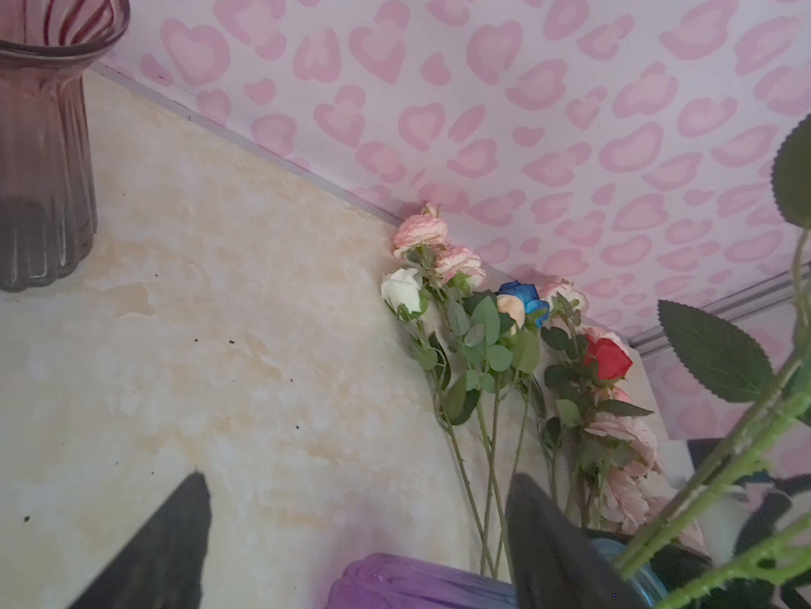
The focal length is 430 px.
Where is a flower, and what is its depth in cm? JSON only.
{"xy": [424, 230], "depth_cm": 54.7}
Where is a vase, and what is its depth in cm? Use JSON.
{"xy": [15, 4], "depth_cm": 22.7}
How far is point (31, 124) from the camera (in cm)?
23.3
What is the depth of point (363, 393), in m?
0.45
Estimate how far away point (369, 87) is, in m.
0.50
